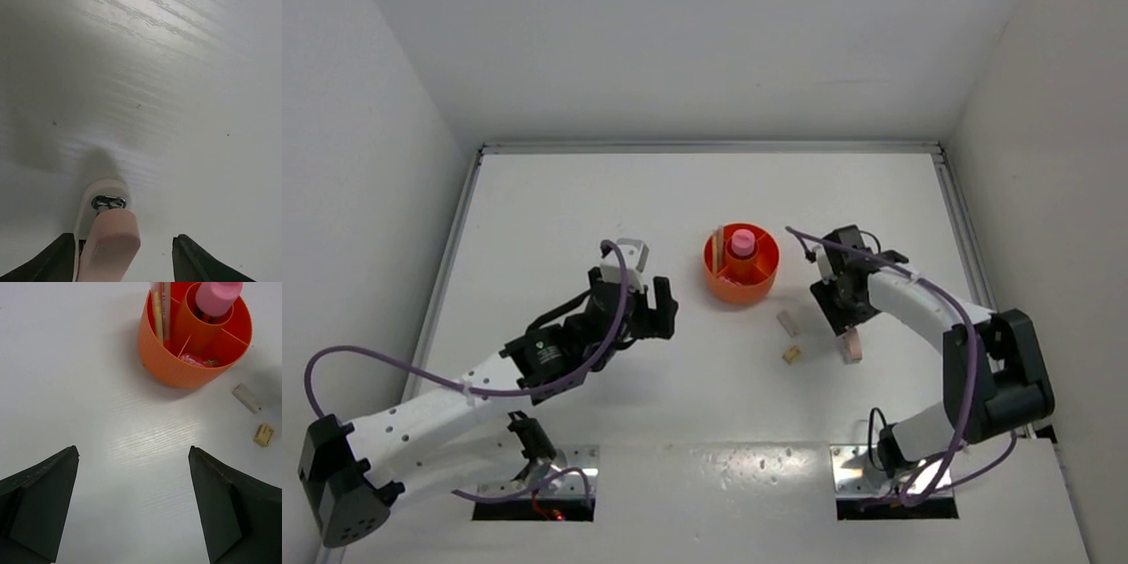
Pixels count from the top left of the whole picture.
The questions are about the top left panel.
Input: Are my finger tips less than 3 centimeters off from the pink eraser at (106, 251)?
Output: yes
